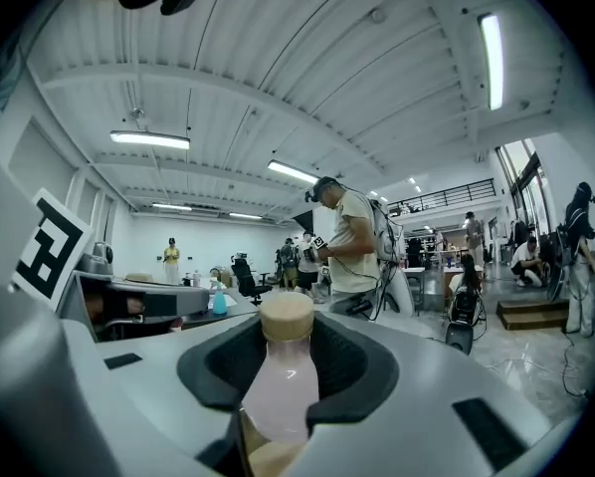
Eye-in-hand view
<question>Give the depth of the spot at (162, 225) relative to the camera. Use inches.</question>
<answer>157.9</answer>
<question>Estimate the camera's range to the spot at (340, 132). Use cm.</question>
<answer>192.5</answer>
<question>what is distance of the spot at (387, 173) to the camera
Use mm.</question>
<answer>2876</answer>
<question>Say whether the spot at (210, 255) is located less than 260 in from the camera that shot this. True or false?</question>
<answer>True.</answer>
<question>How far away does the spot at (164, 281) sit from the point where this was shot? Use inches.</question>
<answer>155.0</answer>
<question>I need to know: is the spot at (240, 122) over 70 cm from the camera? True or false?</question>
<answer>True.</answer>
